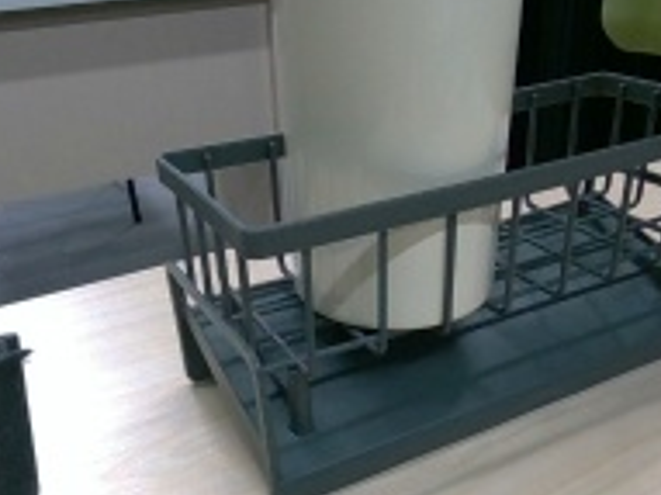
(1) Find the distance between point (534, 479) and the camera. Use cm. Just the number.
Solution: 25.8
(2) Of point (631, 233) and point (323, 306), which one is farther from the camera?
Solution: point (631, 233)
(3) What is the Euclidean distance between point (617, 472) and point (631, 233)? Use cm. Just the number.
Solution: 14.4
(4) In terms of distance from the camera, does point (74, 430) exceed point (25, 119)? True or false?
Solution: False
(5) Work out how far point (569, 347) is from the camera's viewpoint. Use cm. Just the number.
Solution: 30.5
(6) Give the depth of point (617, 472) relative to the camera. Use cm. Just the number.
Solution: 26.0
